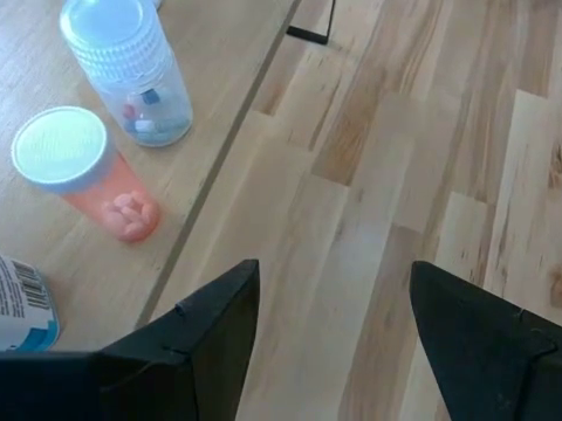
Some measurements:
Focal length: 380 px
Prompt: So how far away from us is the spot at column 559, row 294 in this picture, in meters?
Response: 0.304 meters

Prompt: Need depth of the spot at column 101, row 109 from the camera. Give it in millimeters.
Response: 193 millimeters

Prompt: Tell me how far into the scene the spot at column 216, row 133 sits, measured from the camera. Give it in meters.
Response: 0.188 meters

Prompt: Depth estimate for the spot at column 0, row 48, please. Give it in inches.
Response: 8.1 inches

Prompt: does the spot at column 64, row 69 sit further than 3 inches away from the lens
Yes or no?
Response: Yes

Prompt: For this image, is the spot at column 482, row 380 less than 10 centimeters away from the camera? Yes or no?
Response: Yes

